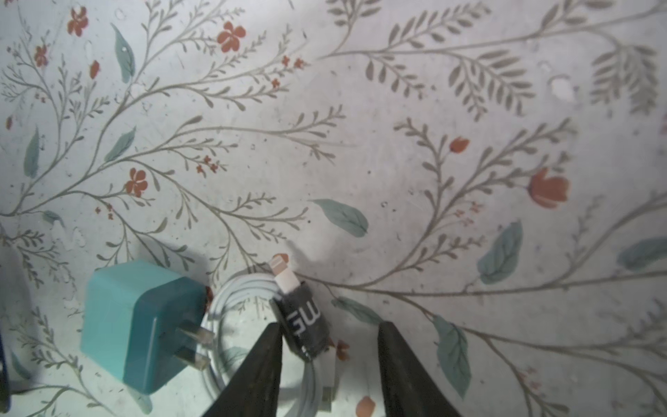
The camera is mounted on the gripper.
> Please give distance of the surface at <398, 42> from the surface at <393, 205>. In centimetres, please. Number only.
6.0
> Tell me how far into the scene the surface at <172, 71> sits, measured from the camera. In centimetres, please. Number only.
12.0
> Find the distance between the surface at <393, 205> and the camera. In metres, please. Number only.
0.095
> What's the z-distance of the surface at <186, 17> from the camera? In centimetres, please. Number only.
11.6
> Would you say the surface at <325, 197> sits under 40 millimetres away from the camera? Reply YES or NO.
NO
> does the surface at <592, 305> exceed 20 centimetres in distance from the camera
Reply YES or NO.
NO
